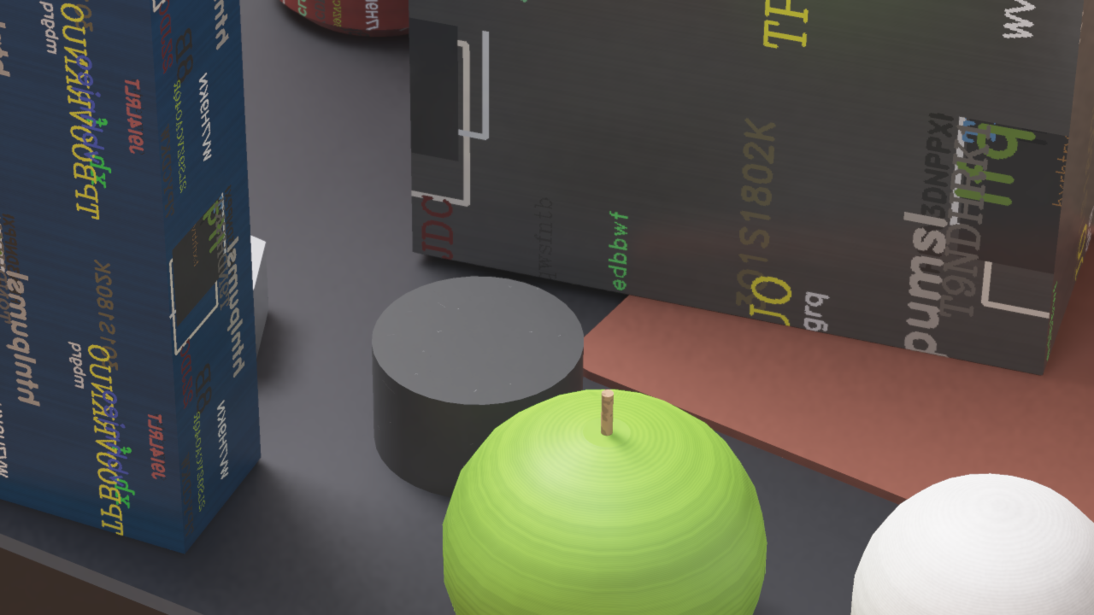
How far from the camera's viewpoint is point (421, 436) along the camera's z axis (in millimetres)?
855

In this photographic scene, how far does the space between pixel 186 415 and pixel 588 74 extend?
132 mm

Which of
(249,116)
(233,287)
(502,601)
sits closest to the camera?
(502,601)

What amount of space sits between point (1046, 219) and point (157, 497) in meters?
0.212

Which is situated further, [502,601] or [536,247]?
[536,247]

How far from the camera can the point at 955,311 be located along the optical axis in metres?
0.892

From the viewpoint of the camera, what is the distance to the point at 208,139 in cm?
80.1

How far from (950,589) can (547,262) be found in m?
0.190

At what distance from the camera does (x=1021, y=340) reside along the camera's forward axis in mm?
891

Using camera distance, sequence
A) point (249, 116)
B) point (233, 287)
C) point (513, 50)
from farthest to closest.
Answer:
1. point (249, 116)
2. point (513, 50)
3. point (233, 287)

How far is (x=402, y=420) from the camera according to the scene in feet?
2.811

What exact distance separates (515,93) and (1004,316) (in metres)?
0.126

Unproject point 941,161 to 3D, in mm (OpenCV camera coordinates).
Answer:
(90, -33, 869)

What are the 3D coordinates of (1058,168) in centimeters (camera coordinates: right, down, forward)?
(11.6, -3.1, 86.0)

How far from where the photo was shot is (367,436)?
0.880 meters

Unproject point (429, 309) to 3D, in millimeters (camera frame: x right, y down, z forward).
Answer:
(-27, 0, 873)

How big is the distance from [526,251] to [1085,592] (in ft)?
0.670

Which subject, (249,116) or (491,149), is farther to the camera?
(249,116)

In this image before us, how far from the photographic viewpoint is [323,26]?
3.340 feet

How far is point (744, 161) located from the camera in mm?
886

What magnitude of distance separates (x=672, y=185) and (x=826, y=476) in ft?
0.264

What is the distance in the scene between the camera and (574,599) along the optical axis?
2.517 ft

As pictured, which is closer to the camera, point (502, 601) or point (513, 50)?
point (502, 601)
